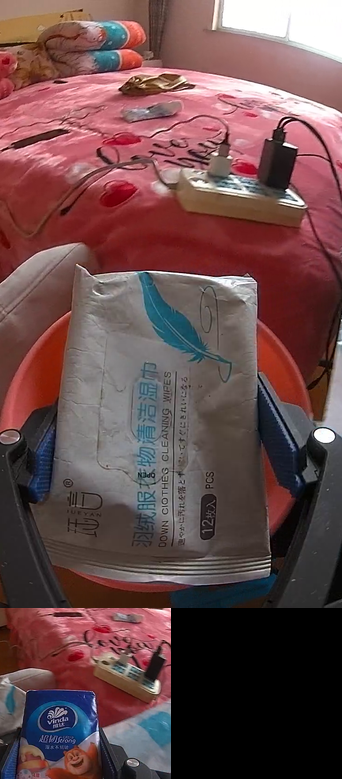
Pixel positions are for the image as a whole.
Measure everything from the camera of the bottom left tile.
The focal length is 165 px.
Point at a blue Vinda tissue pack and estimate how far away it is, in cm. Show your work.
Location: (60, 735)
Opposite edges: (19, 741), (99, 741)
Size in pixels = 99 - 19 = 80 px
True size ~ 4.9 cm
Depth = focal length * true size / size in pixels = 165 * 4.9 / 80 = 10.1 cm
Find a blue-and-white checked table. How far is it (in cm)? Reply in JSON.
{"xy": [153, 754], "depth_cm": 16.5}
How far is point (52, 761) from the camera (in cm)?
8.9
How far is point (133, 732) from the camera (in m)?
0.192
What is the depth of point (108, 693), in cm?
36.7
